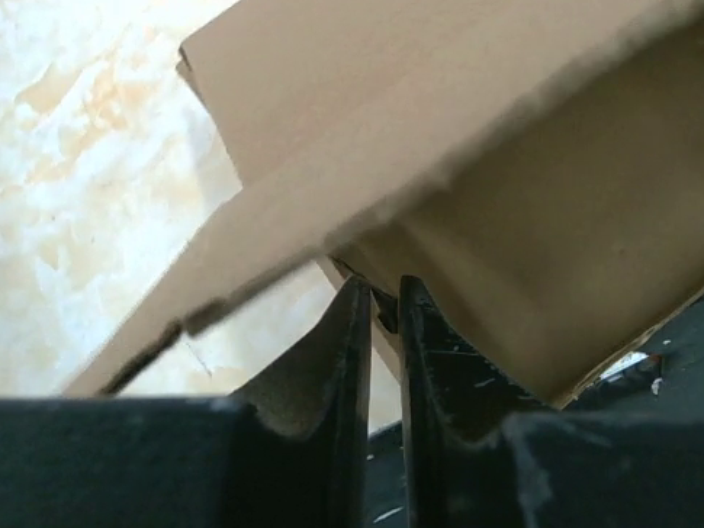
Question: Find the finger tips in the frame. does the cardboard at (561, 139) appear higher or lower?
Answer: The cardboard at (561, 139) is higher in the frame.

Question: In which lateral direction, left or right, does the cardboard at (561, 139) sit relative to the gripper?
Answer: To grasp the cardboard at (561, 139), the jaws have to slide right.

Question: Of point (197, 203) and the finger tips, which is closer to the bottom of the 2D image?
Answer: The finger tips are nearer the bottom of the 2D image than point (197, 203).

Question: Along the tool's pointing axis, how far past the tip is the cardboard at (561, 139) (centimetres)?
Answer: Counting only the direction the gripper points, the cardboard at (561, 139) is ahead of the jaw tips by 9.0cm.

